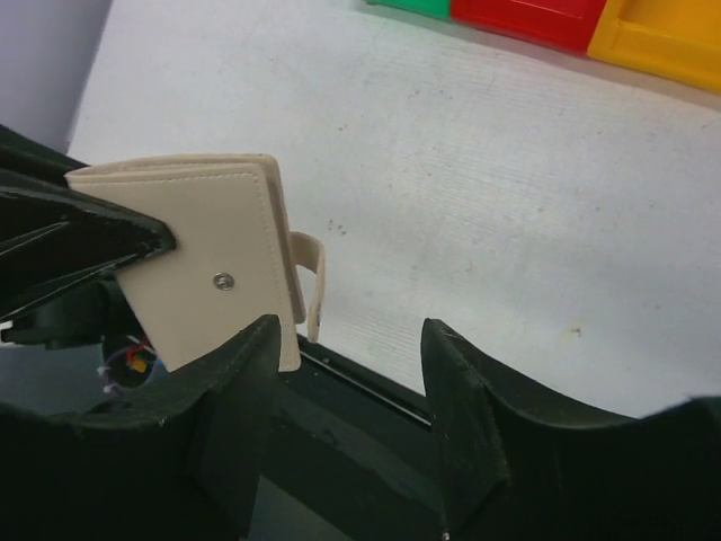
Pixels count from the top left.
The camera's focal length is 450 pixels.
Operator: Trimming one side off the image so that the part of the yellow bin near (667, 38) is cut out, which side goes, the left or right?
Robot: Right.
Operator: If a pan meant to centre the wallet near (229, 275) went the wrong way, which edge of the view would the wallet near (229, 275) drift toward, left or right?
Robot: Left.
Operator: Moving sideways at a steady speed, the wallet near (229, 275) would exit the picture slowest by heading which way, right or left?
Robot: Right.
